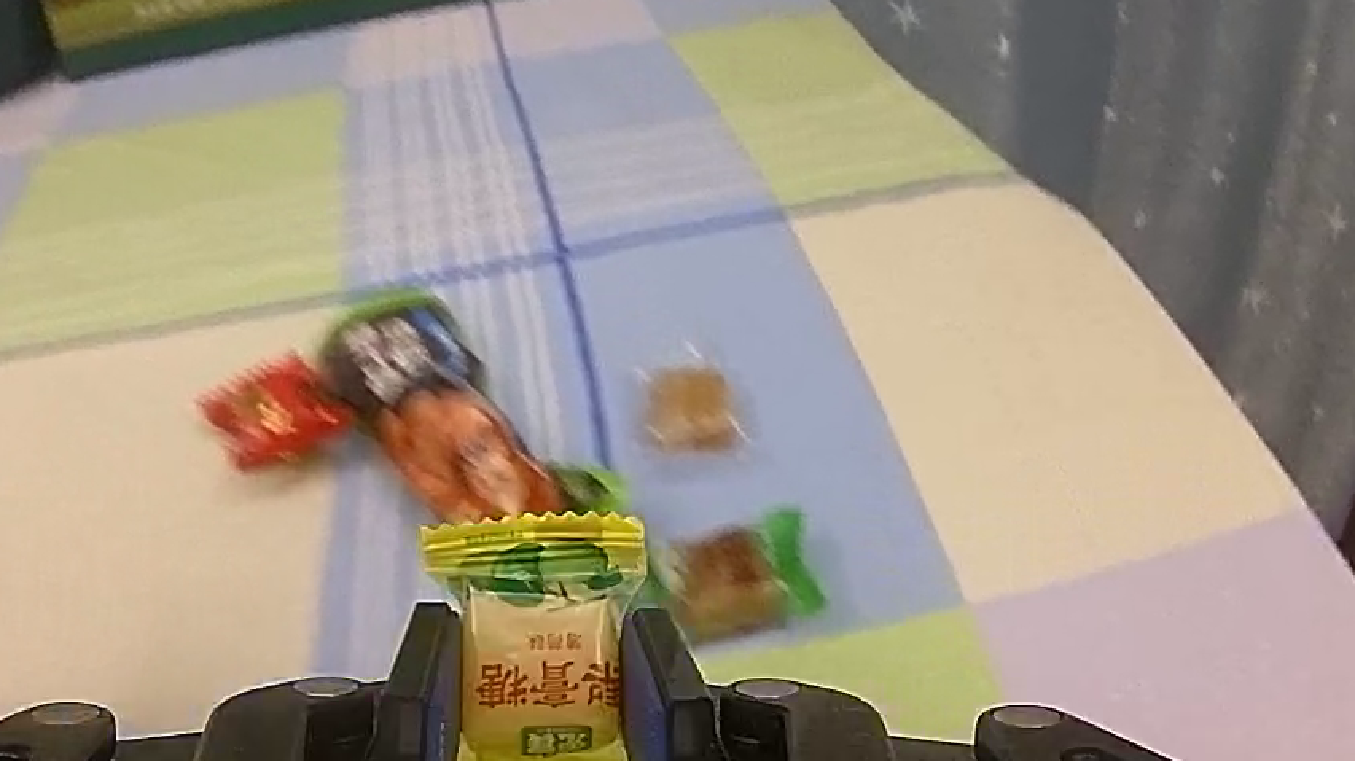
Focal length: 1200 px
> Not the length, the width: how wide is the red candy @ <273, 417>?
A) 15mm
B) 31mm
B)
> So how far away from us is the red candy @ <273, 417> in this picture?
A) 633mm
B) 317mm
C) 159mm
B)
